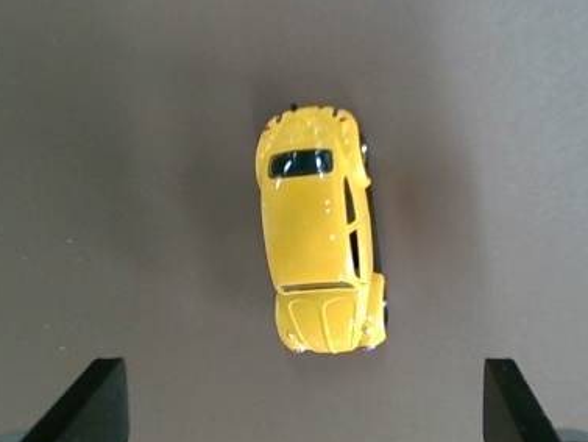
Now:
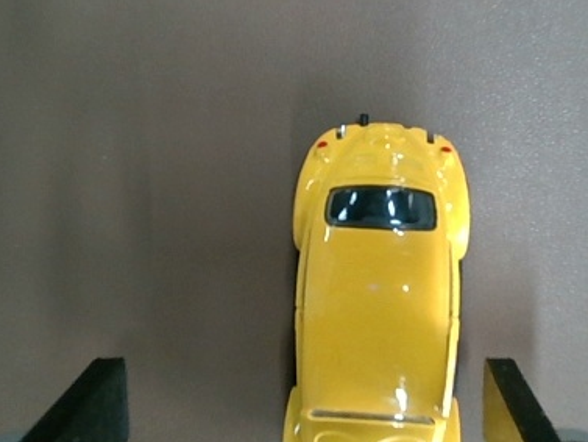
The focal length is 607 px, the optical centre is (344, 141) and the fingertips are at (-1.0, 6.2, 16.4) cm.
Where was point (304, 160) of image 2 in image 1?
[259, 139]
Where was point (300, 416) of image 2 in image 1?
[278, 292]
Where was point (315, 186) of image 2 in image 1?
[265, 156]
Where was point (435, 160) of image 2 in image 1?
[338, 127]
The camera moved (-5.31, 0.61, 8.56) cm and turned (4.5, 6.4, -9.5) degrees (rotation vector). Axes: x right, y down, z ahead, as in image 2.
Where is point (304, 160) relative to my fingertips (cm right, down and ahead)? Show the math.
Match in image 1: (259, 139)
Lens distortion: small
Corrected for the turn = (259, 139) rotated by (-4.5, -6.4, 9.5) degrees = (186, 167)
Parallax in x = 186 - 304 = -118 px
Pixels from centre = 186 - 344 = -158 px
Depth = (focal length * move right - pixels from centre * move ahead) / parallax = (607 * (-5.31) - (-158) * 8.56) / (-118) = (-3223.17 - (-1352.48)) / (-118) = -1870.69 / (-118) = 15.9 cm
Right of the camera = (x - centre x) * depth / focal length = (304 - 344) * 15.9 / 607 = -1.0 cm
Down from the camera = (y - centre y) * depth / focal length = (160 - 141) * 15.9 / 607 = 0.5 cm
From the fingertips = (right, down, depth) - fingertips = (-1.0, 0.5, 15.9) - (-1.0, 6.2, 16.4) = (0.0, -5.7, -0.5) cm
Between the fingers? no
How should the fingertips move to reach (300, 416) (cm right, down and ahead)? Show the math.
Match in image 1: (278, 292)
Lens distortion: small
Corrected for the turn = (278, 292) rotated by (-4.5, -6.4, 9.5) degrees = (177, 328)
Parallax in x = 177 - 300 = -123 px
Pixels from centre = 177 - 344 = -167 px
Depth = (focal length * move right - pixels from centre * move ahead) / parallax = (607 * (-5.31) - (-167) * 8.56) / (-123) = (-3223.17 - (-1429.52)) / (-123) = -1793.65 / (-123) = 14.6 cm
Right of the camera = (x - centre x) * depth / focal length = (300 - 344) * 14.6 / 607 = -1.1 cm
Down from the camera = (y - centre y) * depth / focal length = (416 - 141) * 14.6 / 607 = 6.6 cm
From the fingertips = (right, down, depth) - fingertips = (-1.1, 6.6, 14.6) - (-1.0, 6.2, 16.4) = (-0.1, 0.4, -1.8) cm
Between the fingers? yes
